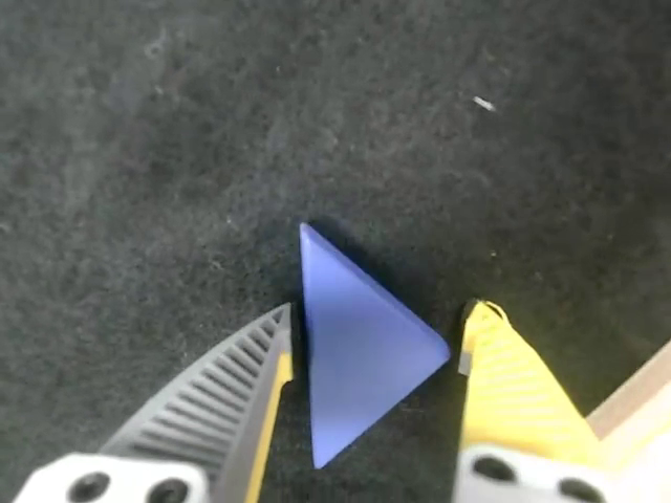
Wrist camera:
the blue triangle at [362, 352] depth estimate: 0.110 meters
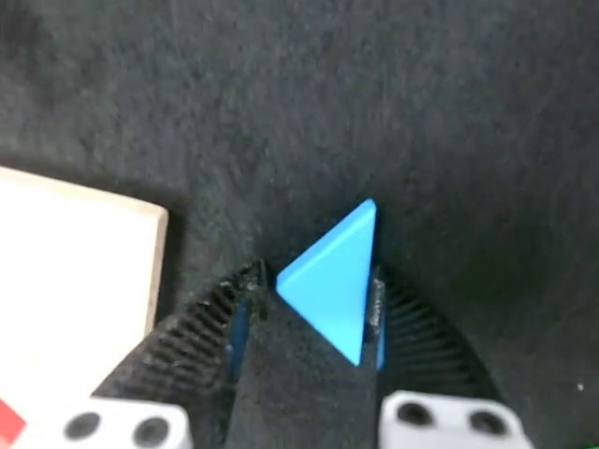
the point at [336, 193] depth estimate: 0.112 meters
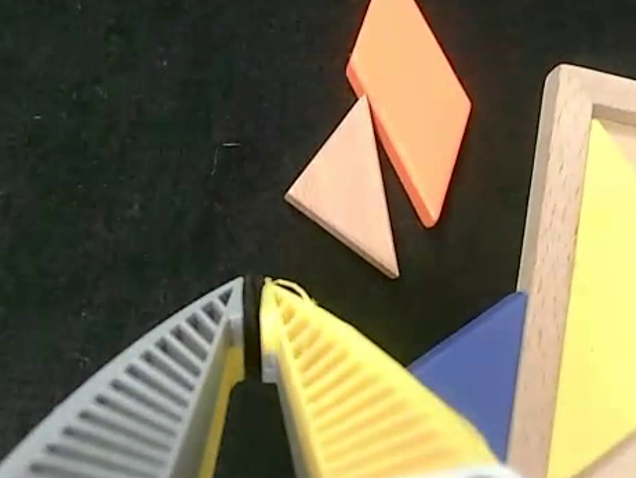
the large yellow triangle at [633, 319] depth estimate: 0.161 meters
